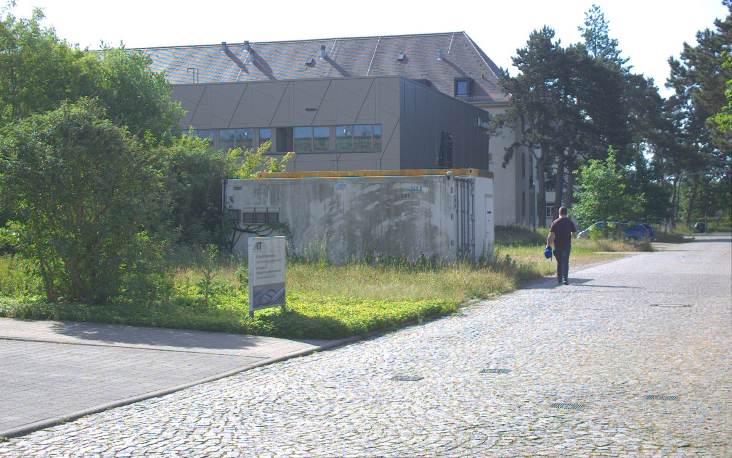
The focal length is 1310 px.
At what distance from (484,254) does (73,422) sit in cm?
2230

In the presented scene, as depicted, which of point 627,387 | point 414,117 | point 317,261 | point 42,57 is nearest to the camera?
point 627,387

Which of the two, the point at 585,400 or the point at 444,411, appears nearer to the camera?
the point at 444,411

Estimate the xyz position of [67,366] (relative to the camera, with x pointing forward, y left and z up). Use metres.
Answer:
(12.91, 2.92, -1.40)

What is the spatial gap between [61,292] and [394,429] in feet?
37.7

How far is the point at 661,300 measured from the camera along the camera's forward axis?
80.2ft

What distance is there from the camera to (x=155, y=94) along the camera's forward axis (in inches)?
1455

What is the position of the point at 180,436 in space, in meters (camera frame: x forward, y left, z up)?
(9.02, 1.26, -1.45)

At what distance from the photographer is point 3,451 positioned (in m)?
8.64

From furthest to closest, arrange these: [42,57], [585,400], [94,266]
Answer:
[42,57] > [94,266] > [585,400]

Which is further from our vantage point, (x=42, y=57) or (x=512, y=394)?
(x=42, y=57)

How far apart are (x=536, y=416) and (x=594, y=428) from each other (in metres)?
0.56

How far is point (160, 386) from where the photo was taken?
1183cm

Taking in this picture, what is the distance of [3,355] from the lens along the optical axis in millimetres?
13661

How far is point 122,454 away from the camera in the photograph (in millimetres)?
8288

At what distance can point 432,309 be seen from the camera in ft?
68.9

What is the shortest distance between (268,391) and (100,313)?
6805mm

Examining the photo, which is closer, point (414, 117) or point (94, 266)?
point (94, 266)

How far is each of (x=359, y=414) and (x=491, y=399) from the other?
150 centimetres

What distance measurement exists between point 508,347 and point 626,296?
10.3 m

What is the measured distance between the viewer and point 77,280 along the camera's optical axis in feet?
66.7

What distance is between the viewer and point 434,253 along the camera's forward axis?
103 ft

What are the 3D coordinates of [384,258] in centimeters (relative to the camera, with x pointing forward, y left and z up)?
(3203, -50, -82)
